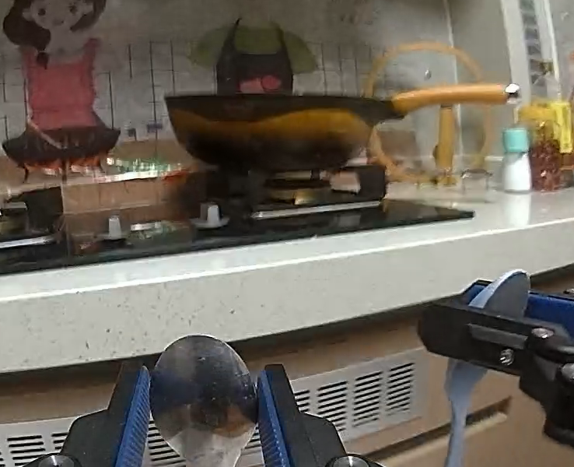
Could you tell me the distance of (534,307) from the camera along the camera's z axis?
177 millimetres

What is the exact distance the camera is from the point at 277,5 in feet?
3.023

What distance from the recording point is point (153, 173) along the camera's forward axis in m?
0.871

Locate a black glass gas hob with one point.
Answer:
(153, 231)

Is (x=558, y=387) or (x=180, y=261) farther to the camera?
(x=180, y=261)

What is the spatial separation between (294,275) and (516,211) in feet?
1.193

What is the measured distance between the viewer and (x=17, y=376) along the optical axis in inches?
11.77

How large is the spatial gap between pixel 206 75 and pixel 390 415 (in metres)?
0.704

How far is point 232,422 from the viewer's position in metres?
0.119

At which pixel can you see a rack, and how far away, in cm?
(445, 145), 96.7 cm

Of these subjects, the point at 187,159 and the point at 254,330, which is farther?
the point at 187,159

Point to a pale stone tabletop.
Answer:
[57,321]

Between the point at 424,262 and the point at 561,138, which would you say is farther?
the point at 561,138

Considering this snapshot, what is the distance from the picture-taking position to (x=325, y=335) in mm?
397

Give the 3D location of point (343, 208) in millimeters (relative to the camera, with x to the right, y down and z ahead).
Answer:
(74, -32, 623)

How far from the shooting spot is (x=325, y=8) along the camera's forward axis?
96.6 centimetres

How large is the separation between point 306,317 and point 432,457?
26.9 cm

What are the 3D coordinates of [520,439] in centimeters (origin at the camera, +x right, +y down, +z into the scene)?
(32.7, 26.7, 54.9)

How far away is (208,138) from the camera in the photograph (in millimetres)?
591

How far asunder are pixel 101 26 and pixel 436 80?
76.8cm

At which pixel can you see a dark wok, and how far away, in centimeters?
(275, 131), 56.0 centimeters
